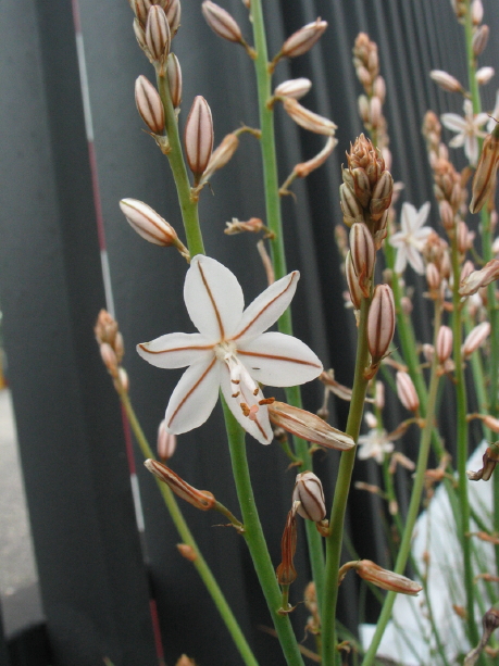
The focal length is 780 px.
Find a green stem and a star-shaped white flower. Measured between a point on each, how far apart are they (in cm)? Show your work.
Green stem: at (258, 538), depth: about 10.1 cm
Star-shaped white flower: at (231, 350), depth: about 9.9 cm
Gap in the image plane: about 2.5 cm
Depth gap = 10.1 - 9.9 = 0.2 cm
Total distance = sqrt(gap in the image plane^2 + depth gap^2) = sqrt(2.5^2 + 0.2^2) = 2.5 cm
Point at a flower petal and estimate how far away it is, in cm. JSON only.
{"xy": [212, 298], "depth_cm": 9.6}
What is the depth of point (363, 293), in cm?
8.6
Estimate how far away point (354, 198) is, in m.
0.084
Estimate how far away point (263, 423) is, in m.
0.094
